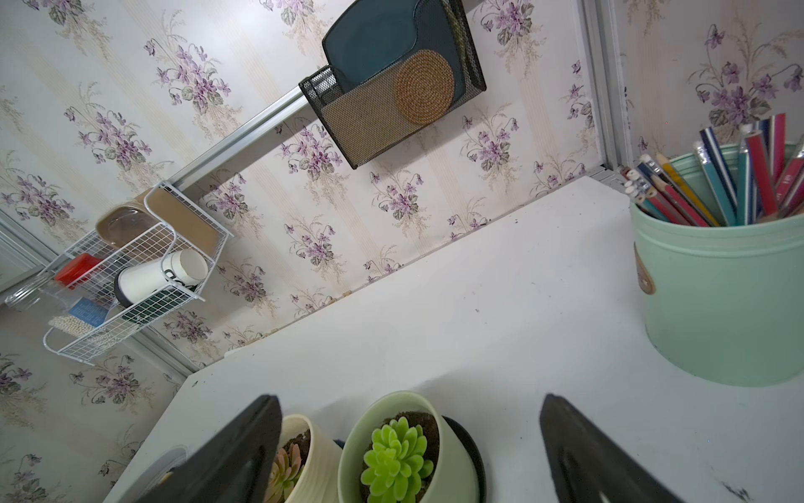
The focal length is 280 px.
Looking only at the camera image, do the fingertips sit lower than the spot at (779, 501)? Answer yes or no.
no
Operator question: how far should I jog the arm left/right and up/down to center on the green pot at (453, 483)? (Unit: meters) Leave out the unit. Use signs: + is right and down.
[0.037, 0.162]
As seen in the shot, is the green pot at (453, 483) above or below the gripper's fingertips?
below
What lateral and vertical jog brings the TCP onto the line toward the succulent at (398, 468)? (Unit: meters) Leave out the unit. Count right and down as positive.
[-0.006, 0.157]
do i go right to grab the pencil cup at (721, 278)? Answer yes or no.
yes
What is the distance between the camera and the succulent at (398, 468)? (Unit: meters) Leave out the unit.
0.224
